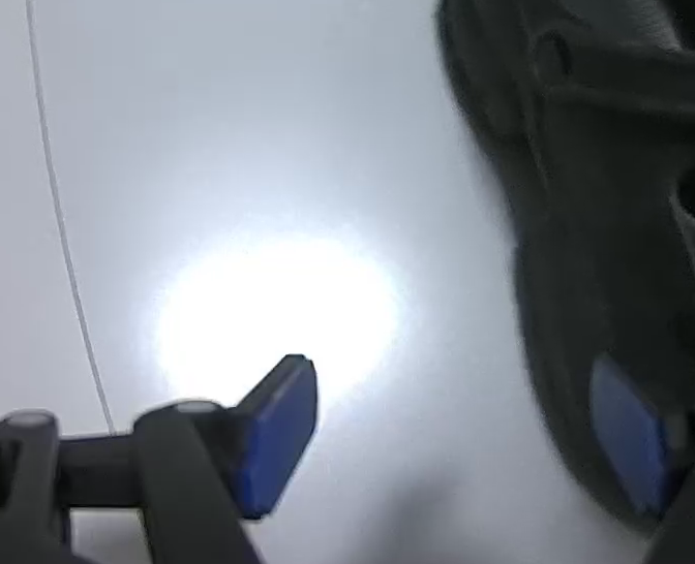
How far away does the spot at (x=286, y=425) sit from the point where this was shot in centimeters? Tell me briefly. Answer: 12.5 cm.
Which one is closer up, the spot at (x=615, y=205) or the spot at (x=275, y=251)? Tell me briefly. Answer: Should be the spot at (x=615, y=205).
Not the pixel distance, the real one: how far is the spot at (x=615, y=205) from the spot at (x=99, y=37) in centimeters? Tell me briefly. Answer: roughly 20.0 cm
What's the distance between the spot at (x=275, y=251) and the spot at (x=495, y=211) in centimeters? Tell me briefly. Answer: Roughly 8.7 cm in a straight line.
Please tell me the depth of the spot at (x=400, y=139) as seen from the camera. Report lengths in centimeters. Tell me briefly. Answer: It's roughly 29.0 cm from the lens.
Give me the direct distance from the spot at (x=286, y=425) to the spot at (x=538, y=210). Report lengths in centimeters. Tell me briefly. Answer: I get 19.7 cm.
